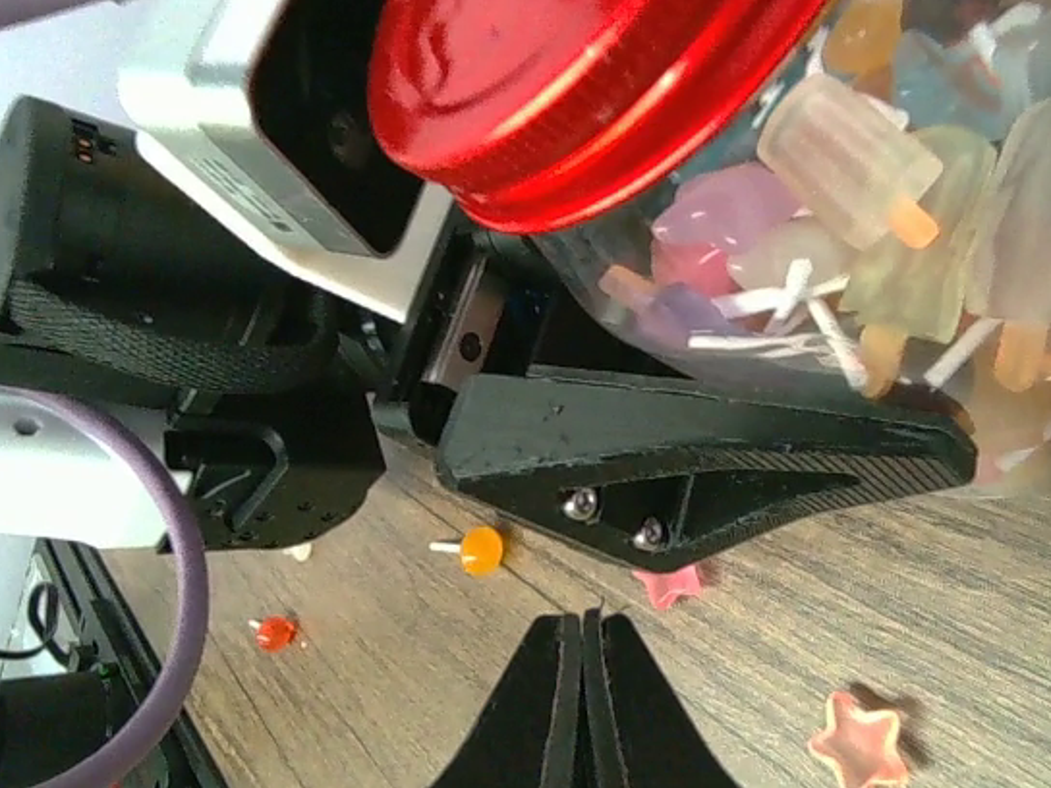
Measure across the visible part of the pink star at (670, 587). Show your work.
True size: about 1.5 cm
Edge pixels: (648, 591), (700, 584)
Size in pixels = sqrt((700 - 648)^2 + (591 - 584)^2) = 52 px
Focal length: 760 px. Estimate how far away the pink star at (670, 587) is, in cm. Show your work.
Distance = focal length * true size / size in pixels = 760 * 1.5 / 52 = 21.9 cm
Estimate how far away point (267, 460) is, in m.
0.232
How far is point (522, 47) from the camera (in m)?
0.067
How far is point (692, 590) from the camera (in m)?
0.200
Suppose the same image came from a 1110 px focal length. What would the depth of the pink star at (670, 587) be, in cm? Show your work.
Distance = focal length * true size / size in pixels = 1110 * 1.5 / 52 = 32.0 cm
